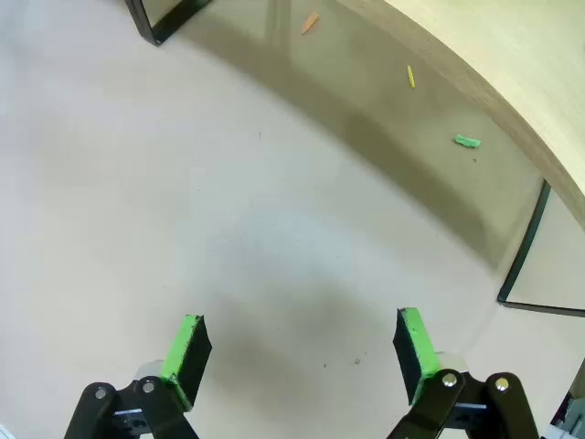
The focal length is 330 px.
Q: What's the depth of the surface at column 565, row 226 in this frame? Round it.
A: approx. 10 in
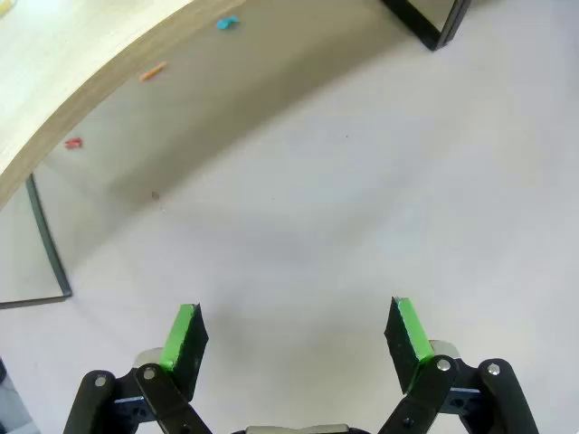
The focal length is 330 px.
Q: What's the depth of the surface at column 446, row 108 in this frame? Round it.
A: approx. 9 in
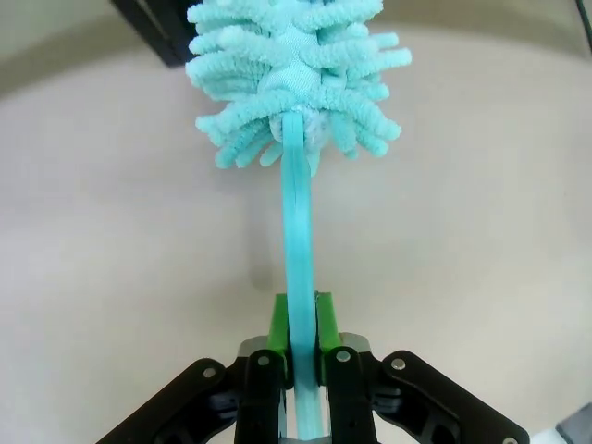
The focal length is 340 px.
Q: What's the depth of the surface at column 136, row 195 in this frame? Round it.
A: approx. 7 in
